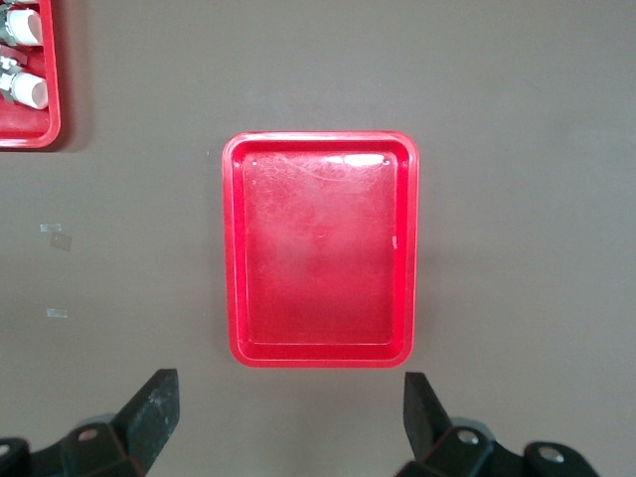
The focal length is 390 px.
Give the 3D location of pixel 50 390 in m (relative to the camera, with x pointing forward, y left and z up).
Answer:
(0.605, 0.430, -0.238)

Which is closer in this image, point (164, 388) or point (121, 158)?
point (164, 388)

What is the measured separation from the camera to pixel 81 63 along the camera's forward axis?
53.5 cm

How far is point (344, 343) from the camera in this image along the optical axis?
58.1cm

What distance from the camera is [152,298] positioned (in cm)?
58.1

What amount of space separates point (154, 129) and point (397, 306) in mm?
433

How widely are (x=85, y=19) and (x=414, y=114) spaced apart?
475 millimetres

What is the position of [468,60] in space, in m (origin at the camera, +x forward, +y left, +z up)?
(0.523, -0.203, 0.247)

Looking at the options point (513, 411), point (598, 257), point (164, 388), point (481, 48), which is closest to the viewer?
point (164, 388)

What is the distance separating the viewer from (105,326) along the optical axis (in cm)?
58.9

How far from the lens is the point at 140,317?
23.05 inches

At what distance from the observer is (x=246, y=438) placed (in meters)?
0.610

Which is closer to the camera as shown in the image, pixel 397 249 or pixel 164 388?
pixel 164 388

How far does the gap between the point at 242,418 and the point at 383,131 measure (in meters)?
0.487

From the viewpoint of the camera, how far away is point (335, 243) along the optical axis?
56.2 cm

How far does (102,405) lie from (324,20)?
2.201 ft

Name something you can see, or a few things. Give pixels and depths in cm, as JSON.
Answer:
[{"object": "red tray", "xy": [318, 258], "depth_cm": 56.5}]

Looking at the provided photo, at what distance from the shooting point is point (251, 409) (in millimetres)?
602
